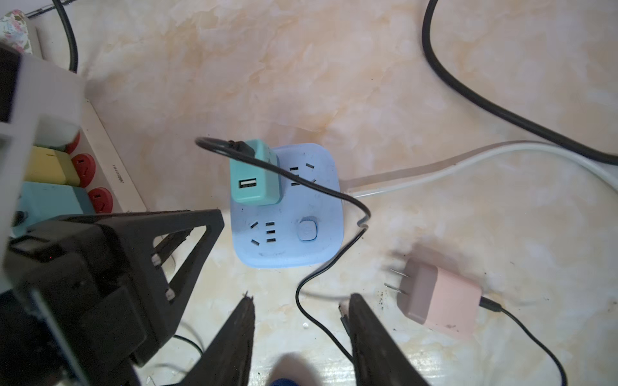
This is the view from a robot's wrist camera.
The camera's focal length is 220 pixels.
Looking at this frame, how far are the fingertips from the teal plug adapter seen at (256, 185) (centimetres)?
It measures 8 centimetres.

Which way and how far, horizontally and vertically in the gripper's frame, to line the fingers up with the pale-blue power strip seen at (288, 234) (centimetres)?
Move 1 centimetre left and 3 centimetres down.

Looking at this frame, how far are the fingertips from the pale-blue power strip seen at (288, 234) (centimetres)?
It measures 9 centimetres.

